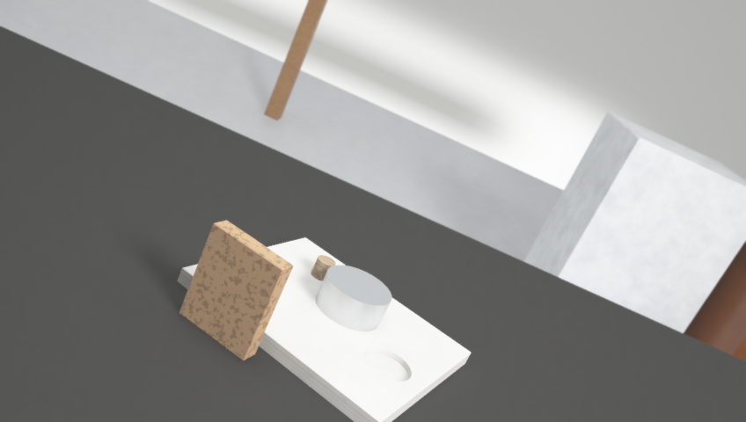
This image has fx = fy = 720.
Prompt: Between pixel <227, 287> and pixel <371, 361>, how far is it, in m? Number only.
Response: 0.106

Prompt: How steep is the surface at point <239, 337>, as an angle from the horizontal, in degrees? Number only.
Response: 90

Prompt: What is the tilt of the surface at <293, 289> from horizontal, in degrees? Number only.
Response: 0

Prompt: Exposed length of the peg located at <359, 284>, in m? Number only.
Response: 0.021

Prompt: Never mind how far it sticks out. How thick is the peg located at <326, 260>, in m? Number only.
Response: 0.014

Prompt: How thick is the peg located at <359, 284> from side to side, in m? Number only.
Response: 0.047

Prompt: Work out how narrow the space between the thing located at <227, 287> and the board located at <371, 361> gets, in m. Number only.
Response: 0.010

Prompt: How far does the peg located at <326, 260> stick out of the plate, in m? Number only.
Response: 0.013

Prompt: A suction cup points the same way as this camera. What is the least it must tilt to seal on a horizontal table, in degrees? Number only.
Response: 71

